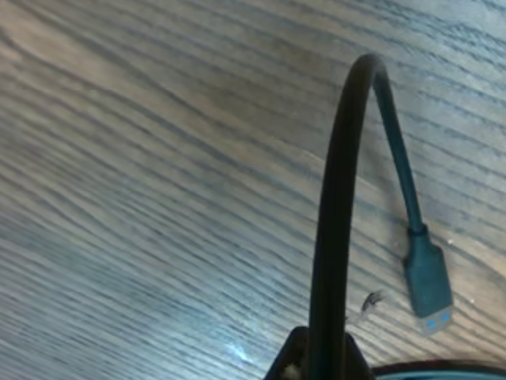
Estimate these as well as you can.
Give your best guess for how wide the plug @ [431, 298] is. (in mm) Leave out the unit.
15
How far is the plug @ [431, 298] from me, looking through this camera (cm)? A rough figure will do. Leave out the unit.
19
